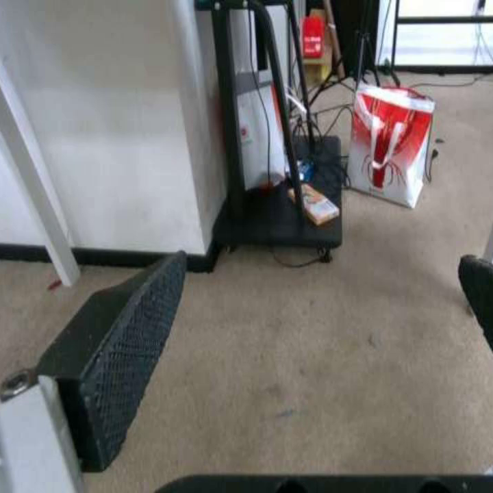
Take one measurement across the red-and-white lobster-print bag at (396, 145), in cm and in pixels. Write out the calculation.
Real span ~ 27.7 cm
Edges: (351, 139), (426, 150)
Span in the image = sqrt((426 - 351)**2 + (150 - 139)**2) = 76 px
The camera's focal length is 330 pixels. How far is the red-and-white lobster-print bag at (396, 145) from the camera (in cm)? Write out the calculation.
Depth = focal length * real span / span in the image = 330 * 27.7 / 76 = 120.3 cm
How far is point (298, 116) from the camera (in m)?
1.213
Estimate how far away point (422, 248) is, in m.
1.105
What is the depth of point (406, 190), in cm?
125.1
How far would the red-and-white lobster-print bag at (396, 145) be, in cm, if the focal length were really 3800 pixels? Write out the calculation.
Depth = focal length * real span / span in the image = 3800 * 27.7 / 76 = 1385.0 cm
